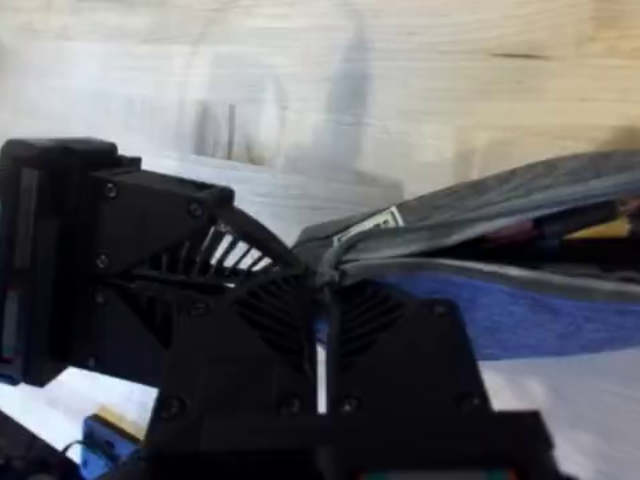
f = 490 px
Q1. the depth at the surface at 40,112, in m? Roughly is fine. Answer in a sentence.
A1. In this image, the depth of the surface at 40,112 is roughly 0.52 m.

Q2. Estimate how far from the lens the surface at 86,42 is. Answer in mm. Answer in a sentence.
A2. The camera is separated from the surface at 86,42 by 480 mm.

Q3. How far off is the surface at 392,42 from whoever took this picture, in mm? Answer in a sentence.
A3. The camera is separated from the surface at 392,42 by 326 mm.

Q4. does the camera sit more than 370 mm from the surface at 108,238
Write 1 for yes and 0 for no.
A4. 0

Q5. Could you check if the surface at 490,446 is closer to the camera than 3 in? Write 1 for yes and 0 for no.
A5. 0

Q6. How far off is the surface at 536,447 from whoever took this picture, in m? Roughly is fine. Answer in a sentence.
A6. In camera coordinates, the surface at 536,447 has a depth of 0.10 m.

